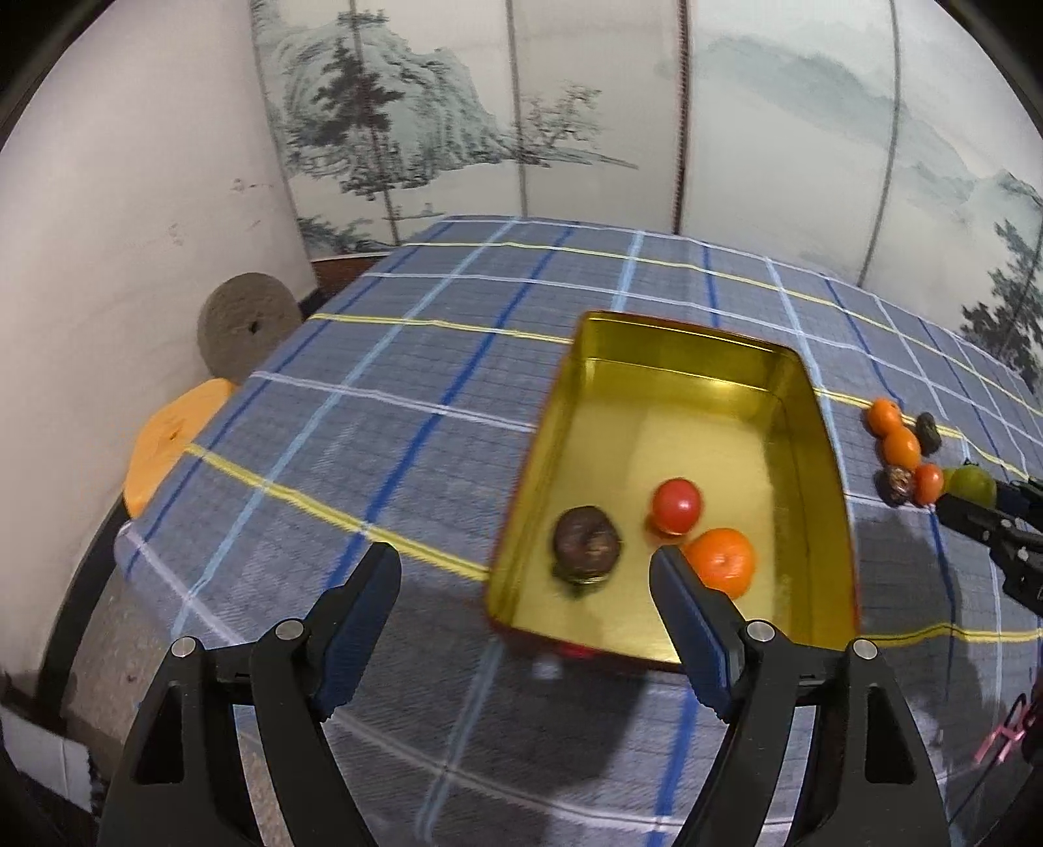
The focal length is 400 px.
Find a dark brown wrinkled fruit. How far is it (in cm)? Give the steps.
Position in the image: (588, 545)
Endpoints: (582, 506), (591, 581)
Apparent size = √((591 − 582)² + (581 − 506)²) = 76 px
Actual size ≈ 3.8 cm
Depth = focal length × actual size / apparent size = 400 × 3.8 / 76 = 20.0 cm
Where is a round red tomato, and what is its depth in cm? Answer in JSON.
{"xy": [675, 501], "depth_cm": 20.0}
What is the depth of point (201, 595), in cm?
19.3
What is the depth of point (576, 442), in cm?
26.6
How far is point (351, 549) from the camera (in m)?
0.221
